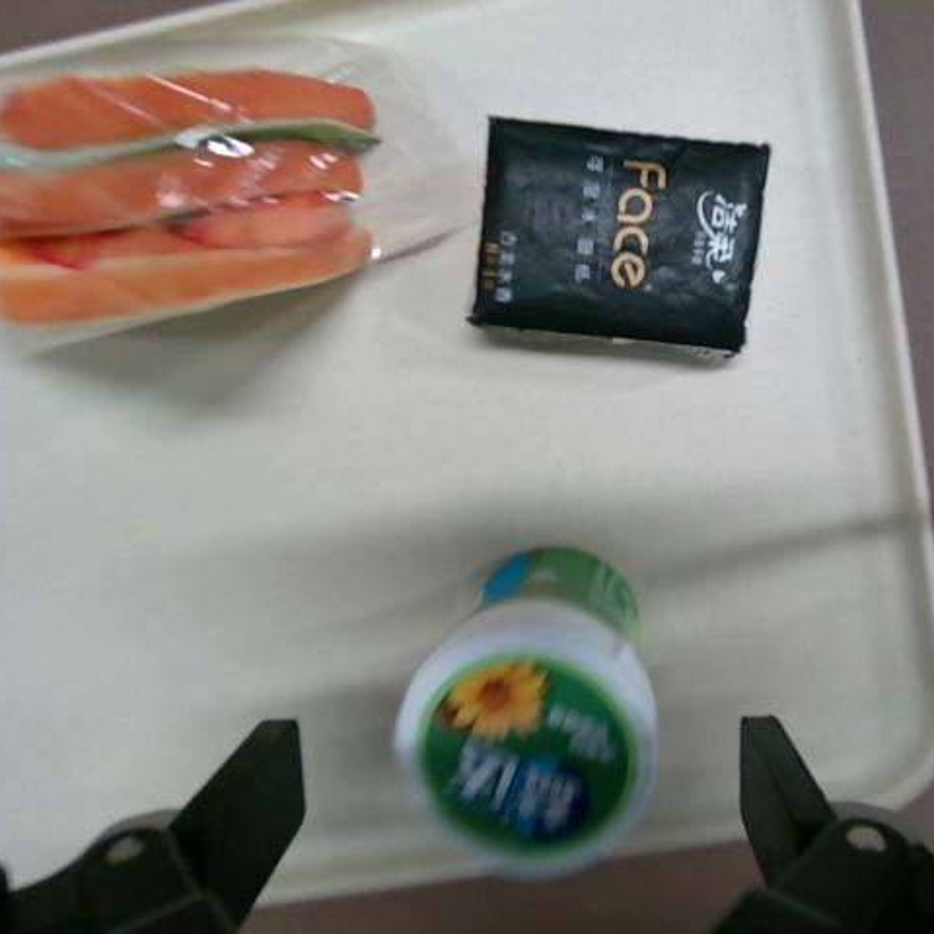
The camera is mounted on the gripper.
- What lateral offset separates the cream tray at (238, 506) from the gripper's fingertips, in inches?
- I'd say 3.8in to the left.
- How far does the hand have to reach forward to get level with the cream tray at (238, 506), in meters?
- Approximately 0.084m.
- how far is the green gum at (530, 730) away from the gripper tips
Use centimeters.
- Something like 0.5cm.
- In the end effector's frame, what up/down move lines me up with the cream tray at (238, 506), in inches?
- Go 1.2in up.
